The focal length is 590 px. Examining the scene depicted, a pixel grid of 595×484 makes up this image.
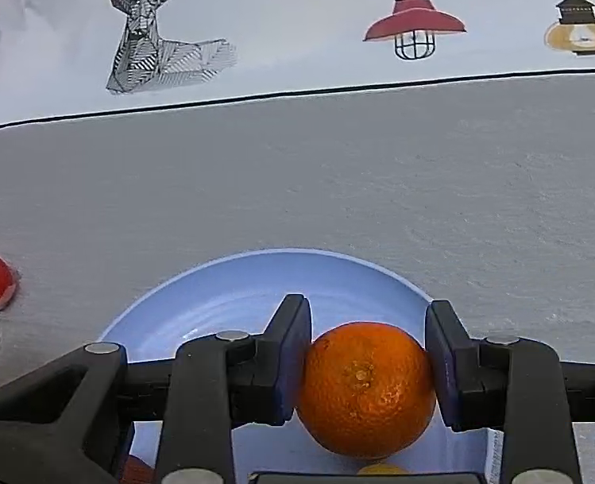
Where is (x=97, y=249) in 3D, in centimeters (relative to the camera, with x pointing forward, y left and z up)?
(37.9, 13.2, -0.7)

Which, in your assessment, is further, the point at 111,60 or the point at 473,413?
the point at 111,60

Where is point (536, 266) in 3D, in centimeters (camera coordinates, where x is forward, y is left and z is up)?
(29.5, -12.5, -1.5)

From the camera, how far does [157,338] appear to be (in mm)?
306

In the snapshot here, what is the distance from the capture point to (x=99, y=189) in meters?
0.420

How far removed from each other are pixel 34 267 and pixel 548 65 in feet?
1.294

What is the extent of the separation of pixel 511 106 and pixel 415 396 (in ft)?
1.018

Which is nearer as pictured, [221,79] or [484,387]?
[484,387]

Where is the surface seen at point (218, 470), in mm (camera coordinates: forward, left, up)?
(66, 10, -27)

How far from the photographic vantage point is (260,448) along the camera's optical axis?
25.6 cm

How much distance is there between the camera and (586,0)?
16.47 inches

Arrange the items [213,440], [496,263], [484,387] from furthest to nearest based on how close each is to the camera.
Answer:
[496,263]
[484,387]
[213,440]

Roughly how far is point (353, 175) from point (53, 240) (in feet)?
0.695

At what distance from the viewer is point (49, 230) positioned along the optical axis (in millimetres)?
402

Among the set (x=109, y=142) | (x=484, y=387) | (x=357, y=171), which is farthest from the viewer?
(x=109, y=142)

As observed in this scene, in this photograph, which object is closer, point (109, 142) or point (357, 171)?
point (357, 171)

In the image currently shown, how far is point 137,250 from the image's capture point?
370mm

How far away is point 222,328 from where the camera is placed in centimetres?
30.9

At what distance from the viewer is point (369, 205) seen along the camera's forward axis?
13.86 inches

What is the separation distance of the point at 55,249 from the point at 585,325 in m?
0.331

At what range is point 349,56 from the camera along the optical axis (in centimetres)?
45.4

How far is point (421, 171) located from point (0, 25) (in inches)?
18.88
